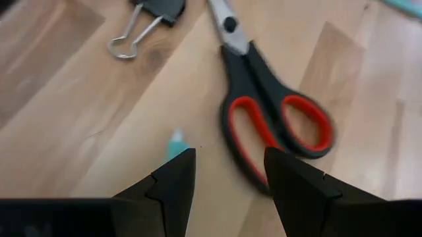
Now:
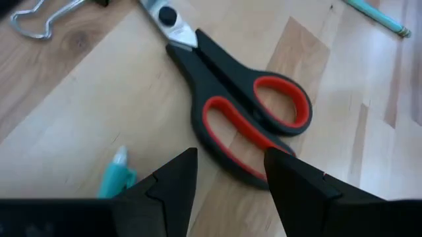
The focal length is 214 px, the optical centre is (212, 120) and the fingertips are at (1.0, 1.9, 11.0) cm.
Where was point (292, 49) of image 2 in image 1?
[328, 52]
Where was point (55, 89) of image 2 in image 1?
[141, 99]
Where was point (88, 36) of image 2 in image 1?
[161, 53]
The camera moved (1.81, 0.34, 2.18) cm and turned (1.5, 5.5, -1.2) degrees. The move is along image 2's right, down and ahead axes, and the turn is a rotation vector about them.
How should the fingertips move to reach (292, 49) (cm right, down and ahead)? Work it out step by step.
Match in image 1: (328, 52)
Lens distortion: small
Without the rotation = (328, 52) rotated by (-1.5, -5.5, 1.2) degrees = (303, 63)
Shift in y = 63 - 49 = 14 px
Pixels from centre = 63 - 120 = -57 px
Depth = (focal length · move down - pixels from centre · move ahead) / shift = (214 · 0.34 - (-57) · 2.18) / 14 = (72.76 - (-124.26)) / 14 = 197.02 / 14 = 14.1 cm
Right of the camera = (x - centre x) · depth / focal length = (292 - 212) · 14.1 / 214 = 5.3 cm
Down from the camera = (y - centre y) · depth / focal length = (49 - 120) · 14.1 / 214 = -4.7 cm
Offset = (right, down, depth) - fingertips = (5.3, -4.7, 14.1) - (1.0, 1.9, 11.0) = (4.3, -6.6, 3.1) cm
Is that point where the fingertips would close? no
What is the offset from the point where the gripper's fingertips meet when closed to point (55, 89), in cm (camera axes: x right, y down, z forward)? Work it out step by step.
Match in image 1: (141, 99)
Lens distortion: small
Without the rotation = (141, 99) rotated by (-1.5, -5.5, 1.2) degrees = (118, 102)
Shift in x = 118 - 55 = 63 px
Pixels from centre = 118 - 212 = -94 px
Depth = (focal length · move right - pixels from centre · move ahead) / shift = (214 · 1.81 - (-94) · 2.18) / 63 = (387.34 - (-204.92)) / 63 = 592.26 / 63 = 9.4 cm
Right of the camera = (x - centre x) · depth / focal length = (55 - 212) · 9.4 / 214 = -6.9 cm
Down from the camera = (y - centre y) · depth / focal length = (89 - 120) · 9.4 / 214 = -1.4 cm
Offset = (right, down, depth) - fingertips = (-6.9, -1.4, 9.4) - (1.0, 1.9, 11.0) = (-7.9, -3.3, -1.6) cm
Is that point where the fingertips would close? no
